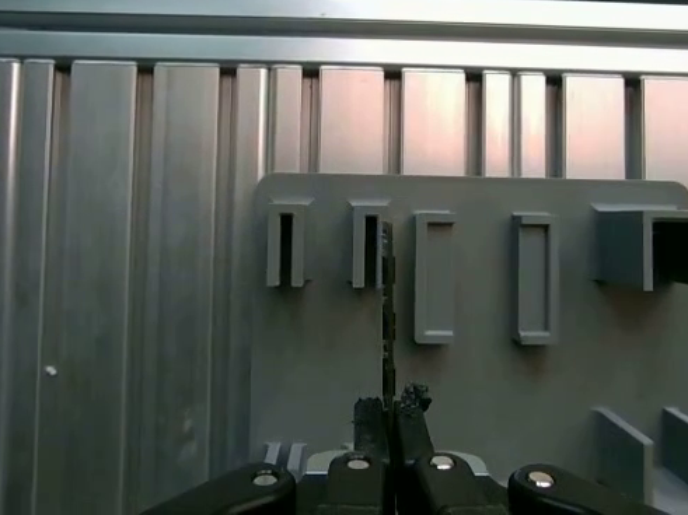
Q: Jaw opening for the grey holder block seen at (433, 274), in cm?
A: 1.7 cm
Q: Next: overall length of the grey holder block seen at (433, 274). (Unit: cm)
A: 5.9 cm
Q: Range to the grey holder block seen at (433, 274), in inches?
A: 9.8 in
